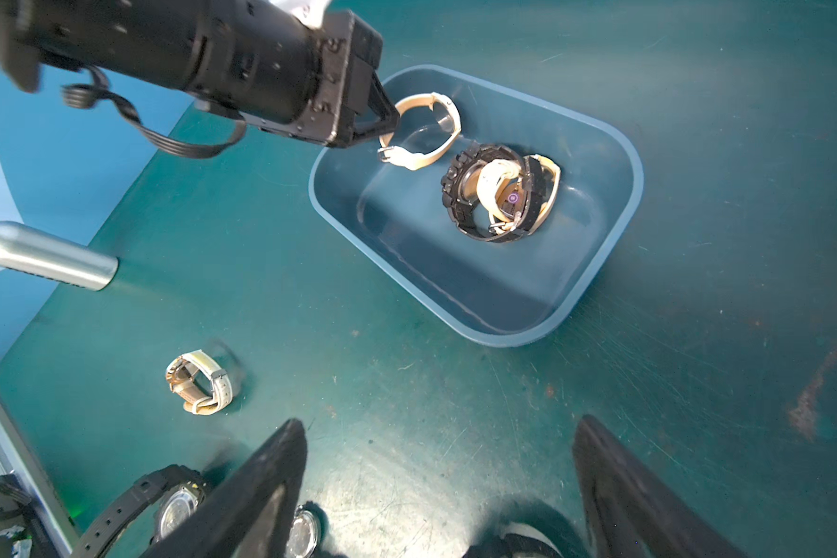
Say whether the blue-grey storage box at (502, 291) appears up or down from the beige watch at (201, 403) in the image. up
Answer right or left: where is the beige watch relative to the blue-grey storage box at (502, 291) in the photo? left
